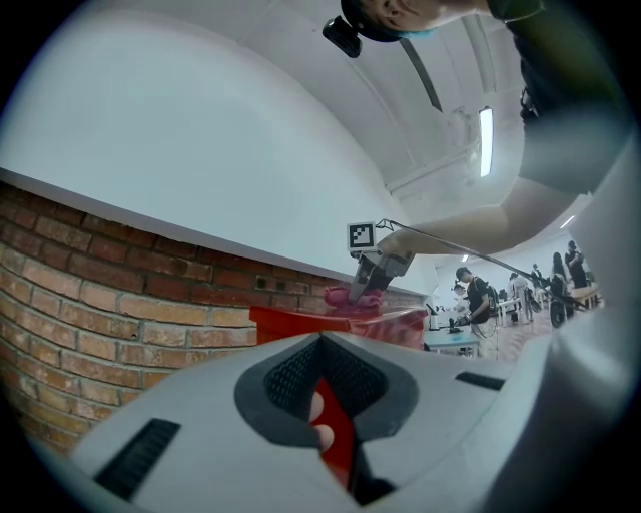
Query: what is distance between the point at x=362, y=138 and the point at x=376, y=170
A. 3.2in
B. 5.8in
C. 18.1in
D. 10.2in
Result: C. 18.1in
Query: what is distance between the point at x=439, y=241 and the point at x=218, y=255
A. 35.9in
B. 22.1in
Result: B. 22.1in
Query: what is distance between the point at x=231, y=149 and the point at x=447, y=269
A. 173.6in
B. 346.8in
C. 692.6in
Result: A. 173.6in
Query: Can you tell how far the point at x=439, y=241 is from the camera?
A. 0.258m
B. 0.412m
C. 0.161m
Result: A. 0.258m
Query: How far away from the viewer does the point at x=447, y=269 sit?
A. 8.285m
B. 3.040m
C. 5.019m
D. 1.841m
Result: B. 3.040m
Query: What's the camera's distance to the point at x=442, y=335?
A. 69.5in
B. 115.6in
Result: A. 69.5in
